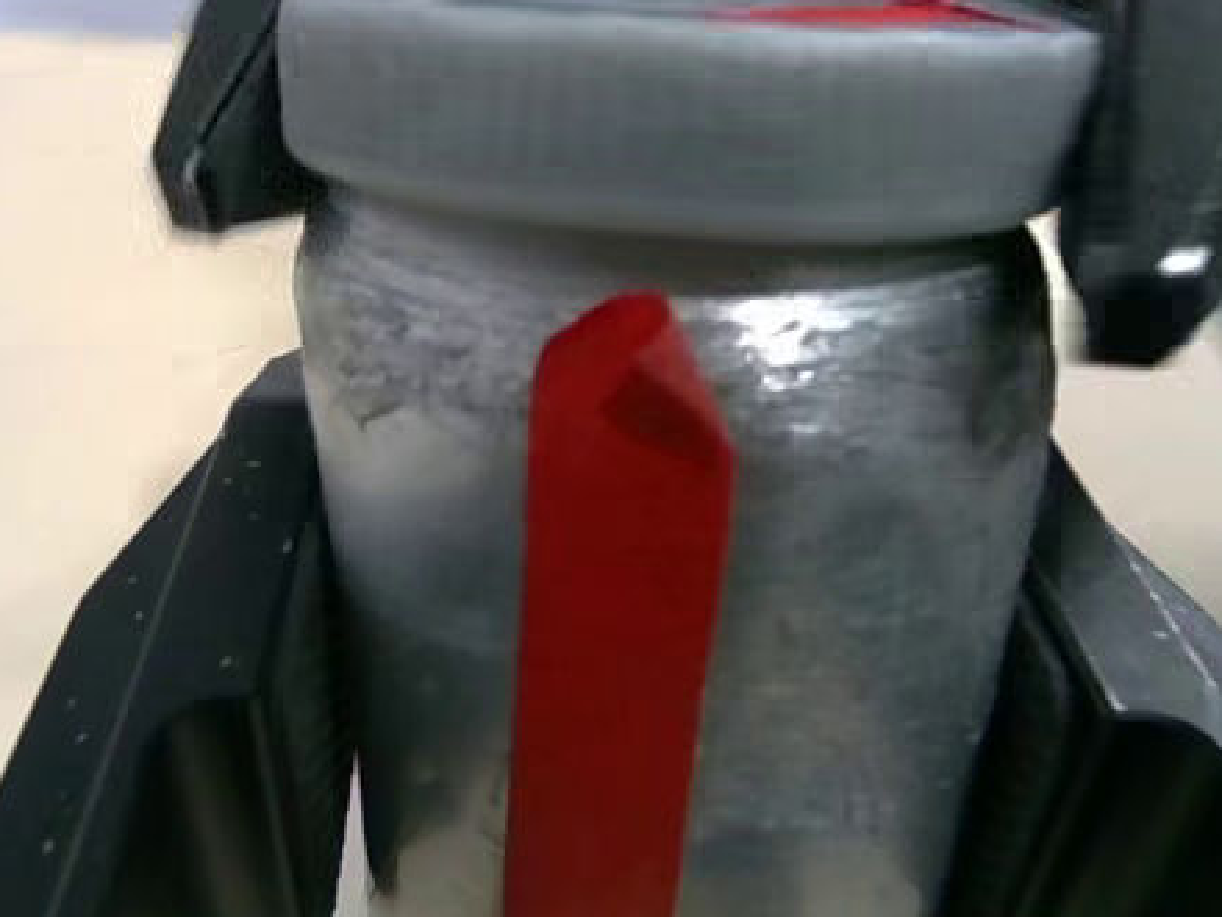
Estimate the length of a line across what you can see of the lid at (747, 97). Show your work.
Physical size ≈ 4.3 cm
Opposite edges: (280, 61), (1078, 123)
Apparent size = √((1078 - 280)² + (123 - 61)²) = 800 px
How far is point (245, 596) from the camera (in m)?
0.064
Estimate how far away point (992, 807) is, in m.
0.066
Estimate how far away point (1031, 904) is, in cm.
6.4
